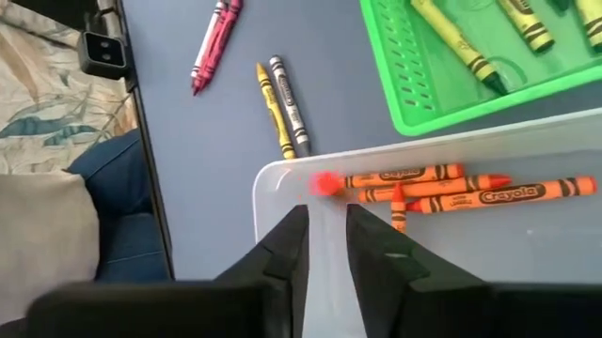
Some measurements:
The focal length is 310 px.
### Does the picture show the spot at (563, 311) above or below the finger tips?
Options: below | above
below

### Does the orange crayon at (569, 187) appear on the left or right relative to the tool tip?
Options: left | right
right

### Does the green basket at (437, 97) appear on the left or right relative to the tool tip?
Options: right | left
right

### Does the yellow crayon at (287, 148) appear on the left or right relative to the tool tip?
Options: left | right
left

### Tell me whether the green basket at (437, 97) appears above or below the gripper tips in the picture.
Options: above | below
above

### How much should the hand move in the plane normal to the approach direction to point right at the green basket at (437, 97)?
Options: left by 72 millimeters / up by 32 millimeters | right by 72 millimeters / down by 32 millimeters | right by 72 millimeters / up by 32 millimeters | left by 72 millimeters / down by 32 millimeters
right by 72 millimeters / up by 32 millimeters

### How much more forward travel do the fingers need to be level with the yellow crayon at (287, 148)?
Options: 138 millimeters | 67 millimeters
138 millimeters

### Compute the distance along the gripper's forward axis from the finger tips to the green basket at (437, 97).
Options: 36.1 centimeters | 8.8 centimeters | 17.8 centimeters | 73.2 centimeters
8.8 centimeters

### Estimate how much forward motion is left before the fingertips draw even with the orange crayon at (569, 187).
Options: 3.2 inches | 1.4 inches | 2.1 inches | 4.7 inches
1.4 inches

